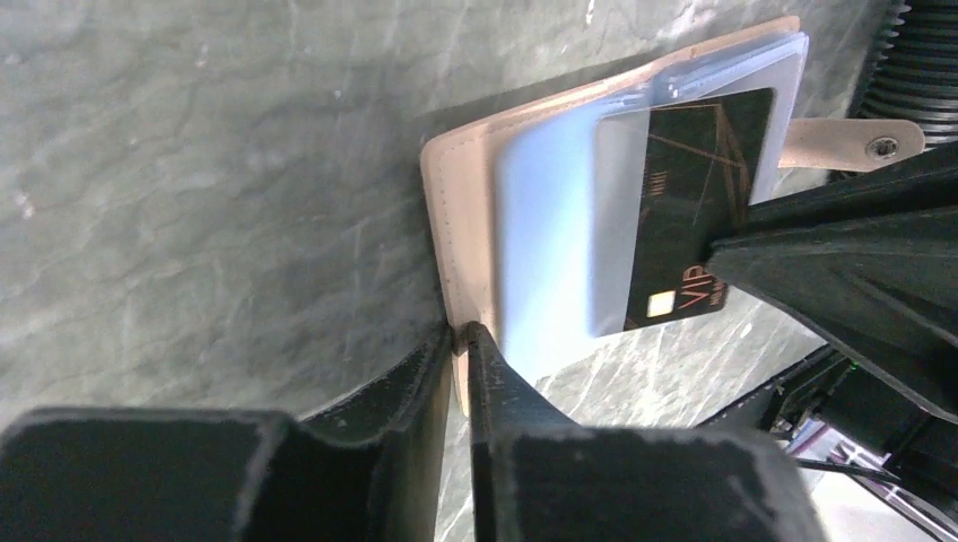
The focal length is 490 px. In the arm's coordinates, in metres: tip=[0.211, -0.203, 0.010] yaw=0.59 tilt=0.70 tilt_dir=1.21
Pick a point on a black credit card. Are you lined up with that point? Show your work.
Black credit card: pixel (706, 132)
Spot straight below the gripper: (450, 324)
Offset right in the image ≈ 0.075 m
Offset up in the image ≈ 0.056 m
Image right, in the arm's axes = (cos(yaw), sin(yaw)) = (cos(0.59), sin(0.59)) = (0.831, 0.556)
Image up, in the arm's axes = (-sin(yaw), cos(yaw)) = (-0.556, 0.831)
Move = offset right × image right + offset up × image up = 0.075 × (0.831, 0.556) + 0.056 × (-0.556, 0.831) = (0.031, 0.088) m
New position = tip + move = (0.211, -0.203) + (0.031, 0.088) = (0.242, -0.115) m
Length of the move = √(0.031² + 0.088²) = 0.093 m
Lined up (within 0.02 m)? 0.093 ≥ 0.02, so no
